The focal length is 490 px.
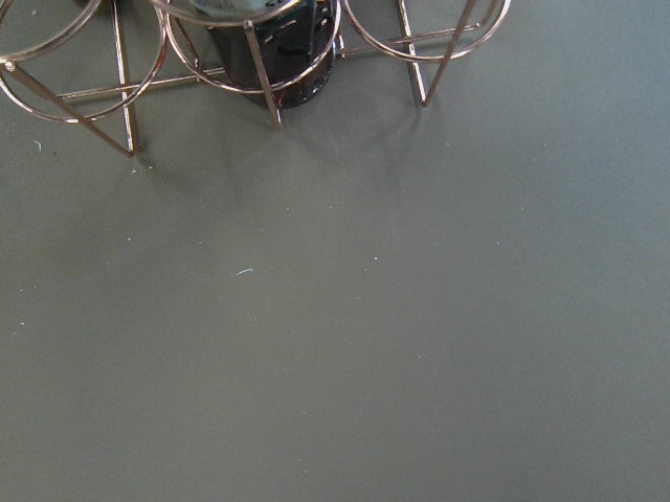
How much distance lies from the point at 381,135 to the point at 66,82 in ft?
0.654

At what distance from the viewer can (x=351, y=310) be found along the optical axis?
0.289 meters

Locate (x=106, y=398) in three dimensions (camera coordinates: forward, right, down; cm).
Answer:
(28.3, -13.3, 8.4)

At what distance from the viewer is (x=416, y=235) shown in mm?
293

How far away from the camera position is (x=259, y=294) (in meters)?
0.289

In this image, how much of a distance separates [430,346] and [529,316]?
2.41 inches

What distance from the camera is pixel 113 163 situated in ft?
0.978

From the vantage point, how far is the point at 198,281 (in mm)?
290

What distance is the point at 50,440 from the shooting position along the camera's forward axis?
28.0 cm

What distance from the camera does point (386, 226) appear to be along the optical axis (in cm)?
29.4

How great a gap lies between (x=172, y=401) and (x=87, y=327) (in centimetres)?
6.7

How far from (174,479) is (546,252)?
0.837 feet

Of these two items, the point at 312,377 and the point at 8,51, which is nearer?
the point at 312,377

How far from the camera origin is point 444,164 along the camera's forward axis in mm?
298

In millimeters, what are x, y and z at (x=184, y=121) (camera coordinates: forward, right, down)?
(301, -93, -82)

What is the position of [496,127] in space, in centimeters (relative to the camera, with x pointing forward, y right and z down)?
(30.1, 10.0, -7.8)

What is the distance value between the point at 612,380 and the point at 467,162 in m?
0.154

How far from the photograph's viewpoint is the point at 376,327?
0.943 feet

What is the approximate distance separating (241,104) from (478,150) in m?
0.149
